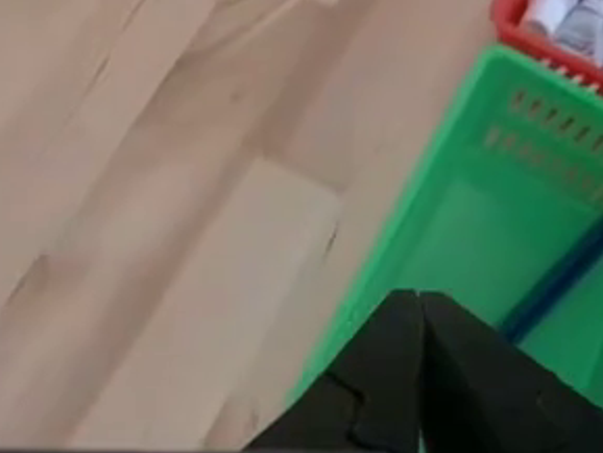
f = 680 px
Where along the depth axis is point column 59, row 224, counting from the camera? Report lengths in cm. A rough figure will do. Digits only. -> 28
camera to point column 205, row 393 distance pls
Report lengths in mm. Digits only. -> 260
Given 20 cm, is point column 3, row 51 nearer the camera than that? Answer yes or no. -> No.
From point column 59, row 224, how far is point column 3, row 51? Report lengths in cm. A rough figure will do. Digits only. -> 8
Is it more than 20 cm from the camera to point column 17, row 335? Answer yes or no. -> Yes.
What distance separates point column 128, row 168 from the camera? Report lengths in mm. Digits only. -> 284
